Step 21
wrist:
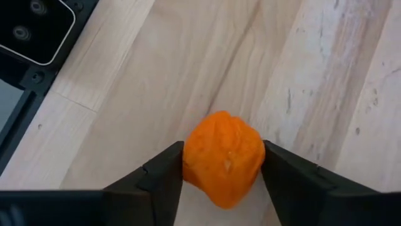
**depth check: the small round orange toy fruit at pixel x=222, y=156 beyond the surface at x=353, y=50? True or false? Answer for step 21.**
False.

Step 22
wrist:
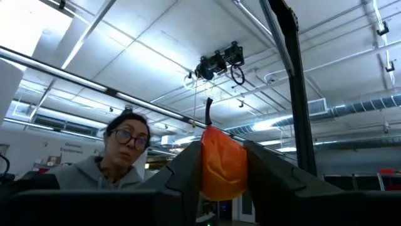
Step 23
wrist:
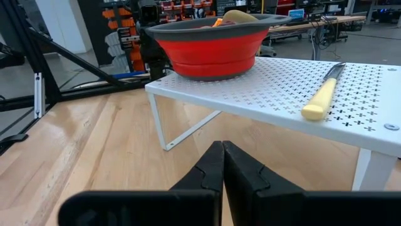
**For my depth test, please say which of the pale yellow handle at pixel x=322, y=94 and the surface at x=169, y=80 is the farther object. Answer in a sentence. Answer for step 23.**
The surface at x=169, y=80 lies farther out.

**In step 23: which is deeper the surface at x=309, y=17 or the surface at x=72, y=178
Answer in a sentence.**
The farther one is the surface at x=309, y=17.

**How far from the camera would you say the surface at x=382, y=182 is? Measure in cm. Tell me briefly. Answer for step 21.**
Depth: 9.7 cm.

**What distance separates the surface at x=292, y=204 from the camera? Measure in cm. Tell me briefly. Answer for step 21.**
About 7.4 cm from the camera.

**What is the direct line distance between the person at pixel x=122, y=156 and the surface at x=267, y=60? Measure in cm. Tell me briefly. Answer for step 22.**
Around 224.1 cm, point to point.

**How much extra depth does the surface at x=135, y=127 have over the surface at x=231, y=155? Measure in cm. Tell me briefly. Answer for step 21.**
4.0 cm behind.

